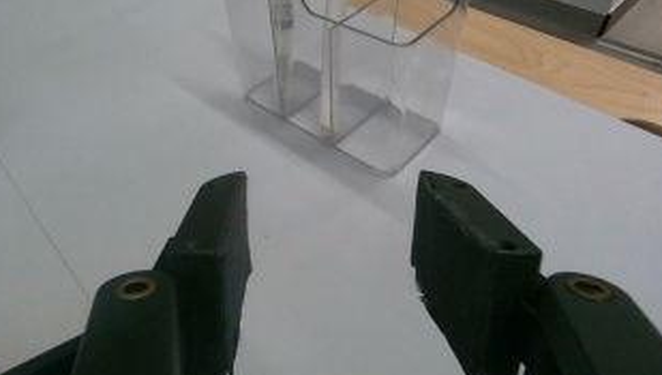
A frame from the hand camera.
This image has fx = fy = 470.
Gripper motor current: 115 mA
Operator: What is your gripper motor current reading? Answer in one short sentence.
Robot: The gripper motor current is 115 mA.
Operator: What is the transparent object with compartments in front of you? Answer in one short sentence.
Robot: It is a clear plastic holder with dividers.
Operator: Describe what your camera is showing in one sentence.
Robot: Two dark gripper fingers are spread apart over a white surface, with a clear plastic divided holder containing a couple of slender items just ahead and a wood-toned surface in the background.
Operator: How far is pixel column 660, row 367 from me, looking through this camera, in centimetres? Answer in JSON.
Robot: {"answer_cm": 5.7}
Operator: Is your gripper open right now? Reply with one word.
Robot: Yes
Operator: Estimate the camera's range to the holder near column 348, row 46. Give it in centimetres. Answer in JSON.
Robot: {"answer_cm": 22.4}
